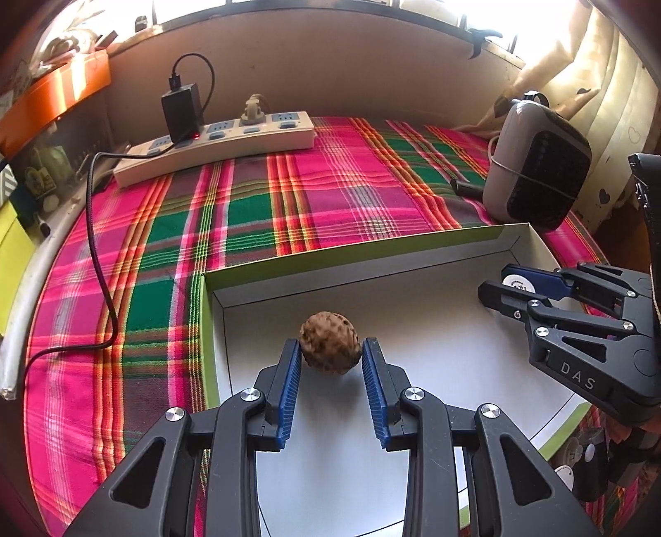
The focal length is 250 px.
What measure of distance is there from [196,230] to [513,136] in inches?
10.87

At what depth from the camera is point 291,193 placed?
0.209 meters

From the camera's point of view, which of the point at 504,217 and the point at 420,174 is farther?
the point at 420,174

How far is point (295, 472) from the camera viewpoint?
94 mm

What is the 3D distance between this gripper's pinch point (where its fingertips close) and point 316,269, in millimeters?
41

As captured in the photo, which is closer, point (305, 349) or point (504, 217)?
point (305, 349)

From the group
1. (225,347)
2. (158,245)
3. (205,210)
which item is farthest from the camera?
(205,210)

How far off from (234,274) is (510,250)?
21.8 cm

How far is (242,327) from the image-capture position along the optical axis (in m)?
0.135

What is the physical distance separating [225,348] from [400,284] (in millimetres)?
111

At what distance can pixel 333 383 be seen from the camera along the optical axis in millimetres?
122

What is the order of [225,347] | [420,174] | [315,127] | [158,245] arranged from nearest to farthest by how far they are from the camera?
[225,347]
[158,245]
[420,174]
[315,127]

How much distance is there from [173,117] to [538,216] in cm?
40.3

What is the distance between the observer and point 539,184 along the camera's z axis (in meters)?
0.162

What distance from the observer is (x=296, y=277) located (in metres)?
0.136

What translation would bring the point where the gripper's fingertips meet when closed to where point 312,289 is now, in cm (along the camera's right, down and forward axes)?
(-1.1, -3.0, 1.9)

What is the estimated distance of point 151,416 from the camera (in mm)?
100

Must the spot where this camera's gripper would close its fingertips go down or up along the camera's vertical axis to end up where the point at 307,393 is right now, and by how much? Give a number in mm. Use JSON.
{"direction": "down", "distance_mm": 21}

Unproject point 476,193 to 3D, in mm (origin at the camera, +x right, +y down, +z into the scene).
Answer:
(158, -95, 231)

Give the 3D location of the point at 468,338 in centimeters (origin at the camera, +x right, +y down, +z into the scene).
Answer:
(8.6, 3.6, 14.0)

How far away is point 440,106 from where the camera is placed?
0.378 metres

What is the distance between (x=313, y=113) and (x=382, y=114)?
5.08 inches

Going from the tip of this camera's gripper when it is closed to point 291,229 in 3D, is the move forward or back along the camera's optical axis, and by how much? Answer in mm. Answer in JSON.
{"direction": "forward", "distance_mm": 52}

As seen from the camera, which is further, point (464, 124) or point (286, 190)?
point (464, 124)

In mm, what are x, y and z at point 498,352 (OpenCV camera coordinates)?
(110, 46, 135)

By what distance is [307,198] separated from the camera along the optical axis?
205mm

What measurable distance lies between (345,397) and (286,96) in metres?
0.445
